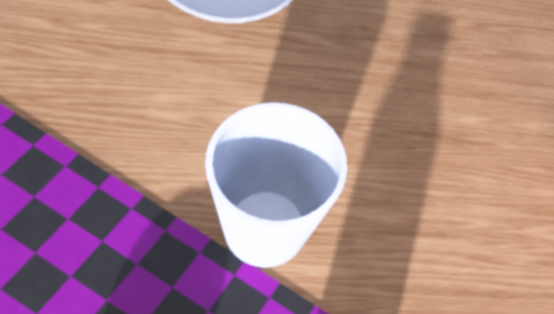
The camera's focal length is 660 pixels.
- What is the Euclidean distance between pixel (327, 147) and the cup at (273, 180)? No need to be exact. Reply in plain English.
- Between pixel (327, 147) and the cup at (273, 180), the distance is 3 inches.
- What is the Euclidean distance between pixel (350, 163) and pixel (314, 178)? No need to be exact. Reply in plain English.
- Between pixel (350, 163) and pixel (314, 178), the distance is 3 inches.
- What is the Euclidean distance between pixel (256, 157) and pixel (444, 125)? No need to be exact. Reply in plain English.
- Between pixel (256, 157) and pixel (444, 125), the distance is 6 inches.
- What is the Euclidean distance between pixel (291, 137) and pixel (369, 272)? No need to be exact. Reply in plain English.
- Between pixel (291, 137) and pixel (369, 272), the distance is 4 inches.
